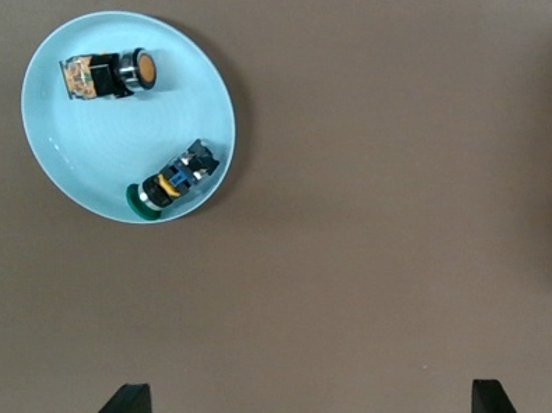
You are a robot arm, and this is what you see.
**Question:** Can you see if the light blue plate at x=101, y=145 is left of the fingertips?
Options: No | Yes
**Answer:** Yes

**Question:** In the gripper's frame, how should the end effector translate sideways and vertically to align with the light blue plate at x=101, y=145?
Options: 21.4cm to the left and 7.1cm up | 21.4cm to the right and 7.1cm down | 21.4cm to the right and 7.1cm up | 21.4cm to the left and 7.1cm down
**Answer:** 21.4cm to the left and 7.1cm up

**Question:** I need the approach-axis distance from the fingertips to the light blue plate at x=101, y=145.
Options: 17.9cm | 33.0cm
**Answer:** 33.0cm

